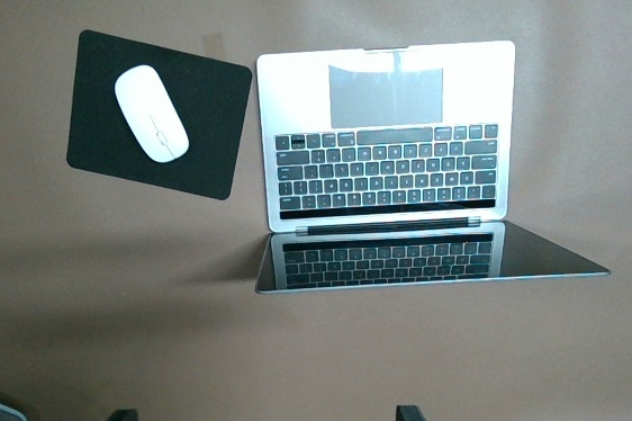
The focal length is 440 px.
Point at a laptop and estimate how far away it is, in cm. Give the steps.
Location: (387, 141)
Endpoints: (264, 170), (508, 161)
Span in the image = sqrt((508 - 264)**2 + (170 - 161)**2) = 244 px
Actual span ~ 30.2 cm
Depth = focal length * actual span / span in the image = 440 * 30.2 / 244 = 54.5 cm
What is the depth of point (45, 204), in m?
0.552
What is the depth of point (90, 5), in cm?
49.9
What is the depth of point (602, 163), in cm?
54.2
